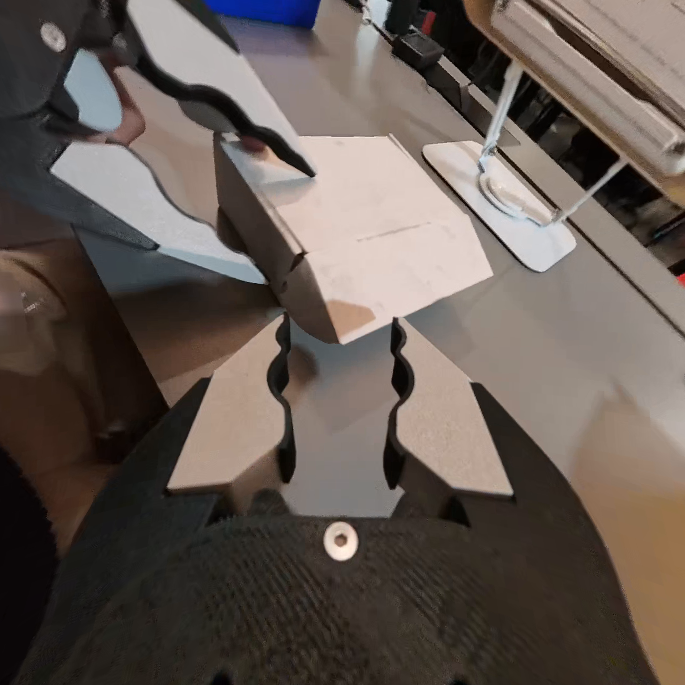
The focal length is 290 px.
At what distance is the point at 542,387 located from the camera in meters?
0.257

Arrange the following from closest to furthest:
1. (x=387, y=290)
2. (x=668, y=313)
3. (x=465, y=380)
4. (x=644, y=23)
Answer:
(x=465, y=380), (x=387, y=290), (x=644, y=23), (x=668, y=313)

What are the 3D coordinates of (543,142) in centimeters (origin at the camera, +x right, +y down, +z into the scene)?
(187.9, -187.2, 268.6)

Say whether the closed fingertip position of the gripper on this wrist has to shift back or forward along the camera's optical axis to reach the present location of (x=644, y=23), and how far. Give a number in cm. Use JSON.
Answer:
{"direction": "forward", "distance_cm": 6.3}

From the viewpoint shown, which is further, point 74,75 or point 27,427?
point 27,427

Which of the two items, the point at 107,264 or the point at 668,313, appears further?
the point at 668,313

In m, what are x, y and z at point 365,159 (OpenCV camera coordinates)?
(0.017, -0.138, 0.217)

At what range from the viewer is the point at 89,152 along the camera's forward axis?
0.108 m

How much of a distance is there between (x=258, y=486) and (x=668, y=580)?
327 mm

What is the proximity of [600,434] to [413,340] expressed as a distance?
26.2 centimetres

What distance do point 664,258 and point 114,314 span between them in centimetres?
408.4

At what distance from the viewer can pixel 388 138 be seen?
0.250 m

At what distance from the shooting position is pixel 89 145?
0.108 meters

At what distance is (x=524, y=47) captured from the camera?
0.834ft

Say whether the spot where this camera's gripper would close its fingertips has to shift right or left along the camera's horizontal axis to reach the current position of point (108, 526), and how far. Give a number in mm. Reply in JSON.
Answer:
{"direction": "left", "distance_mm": 45}

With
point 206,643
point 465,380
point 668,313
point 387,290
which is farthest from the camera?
point 668,313

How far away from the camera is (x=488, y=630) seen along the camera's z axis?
0.133ft

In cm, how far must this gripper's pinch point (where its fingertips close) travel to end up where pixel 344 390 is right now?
5.8

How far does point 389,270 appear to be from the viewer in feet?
0.573

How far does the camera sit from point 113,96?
0.421 feet

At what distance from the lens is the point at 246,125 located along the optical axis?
5.65 inches

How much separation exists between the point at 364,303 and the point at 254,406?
9.7 cm

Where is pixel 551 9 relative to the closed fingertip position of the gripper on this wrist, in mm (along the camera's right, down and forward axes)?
(174, -263, 87)

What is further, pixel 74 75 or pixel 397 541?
pixel 74 75

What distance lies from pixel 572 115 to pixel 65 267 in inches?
186.72

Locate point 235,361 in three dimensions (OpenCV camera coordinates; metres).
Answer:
(-0.037, 0.007, 0.099)

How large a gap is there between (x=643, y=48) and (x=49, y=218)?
1.728 ft
